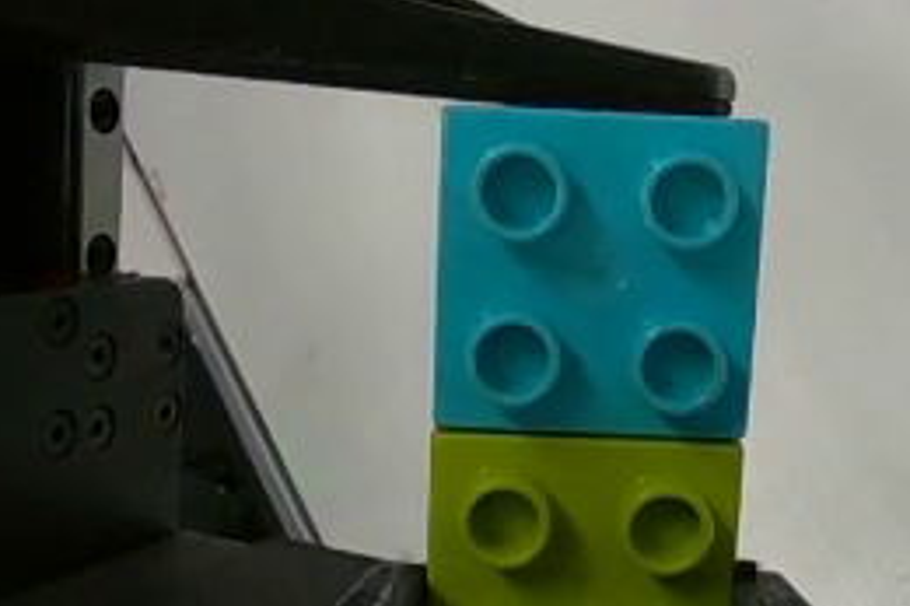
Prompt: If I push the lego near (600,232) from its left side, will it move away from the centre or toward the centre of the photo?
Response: away from the centre

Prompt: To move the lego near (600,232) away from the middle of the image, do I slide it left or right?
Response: right

